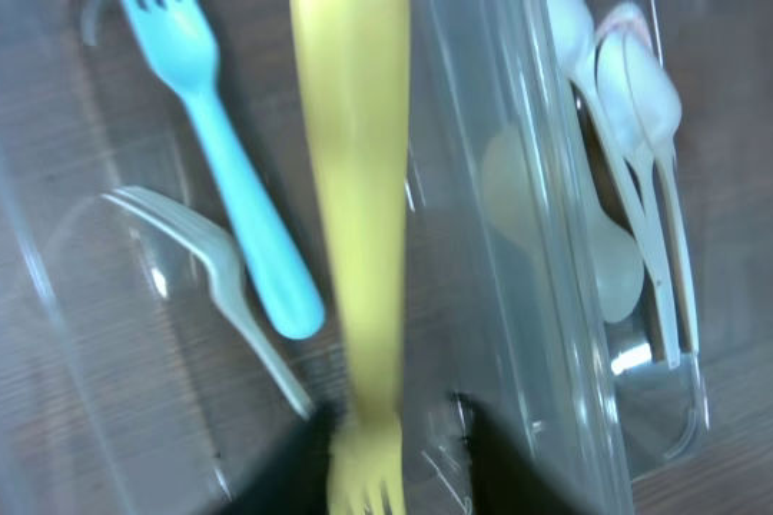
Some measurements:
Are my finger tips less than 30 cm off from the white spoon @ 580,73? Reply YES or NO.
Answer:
YES
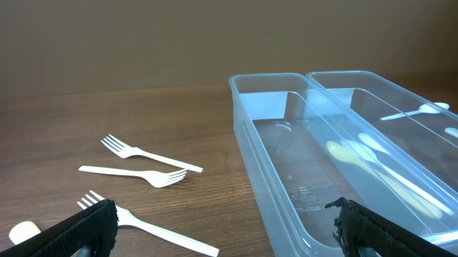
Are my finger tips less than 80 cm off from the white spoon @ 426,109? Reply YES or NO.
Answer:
YES
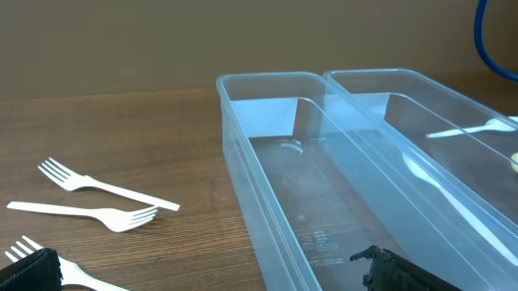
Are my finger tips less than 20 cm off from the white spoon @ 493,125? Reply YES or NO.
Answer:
NO
